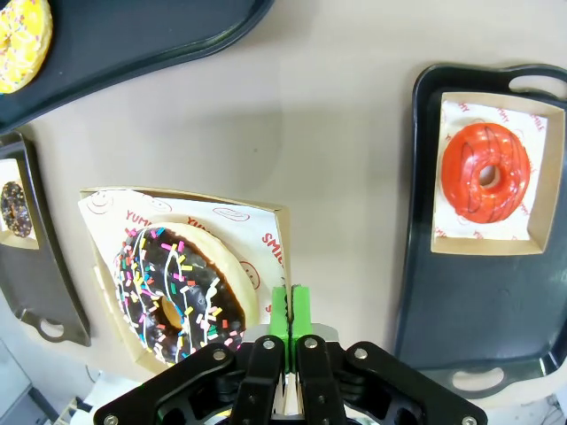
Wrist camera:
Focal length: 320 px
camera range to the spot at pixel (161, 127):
314 millimetres
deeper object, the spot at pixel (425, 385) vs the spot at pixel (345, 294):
the spot at pixel (345, 294)
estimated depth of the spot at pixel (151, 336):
158 millimetres
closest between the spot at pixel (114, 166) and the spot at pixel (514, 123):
the spot at pixel (514, 123)
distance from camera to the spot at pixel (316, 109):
279 millimetres
